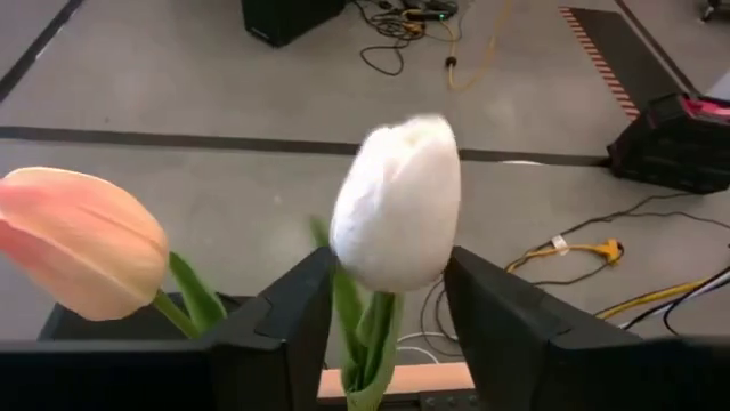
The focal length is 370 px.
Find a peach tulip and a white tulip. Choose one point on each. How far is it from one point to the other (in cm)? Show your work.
Peach tulip: at (80, 240), depth ≈ 9.4 cm
White tulip: at (399, 211), depth ≈ 9.2 cm
Difference across the image ≈ 8.2 cm
Depth difference = 9.4 − 9.2 = 0.2 cm
Straight-line distance = √(difference across the image² + depth difference²) = √(8.2² + 0.2²) = 8.2 cm
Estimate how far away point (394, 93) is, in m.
1.911
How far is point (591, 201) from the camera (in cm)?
164.4
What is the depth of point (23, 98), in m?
1.626
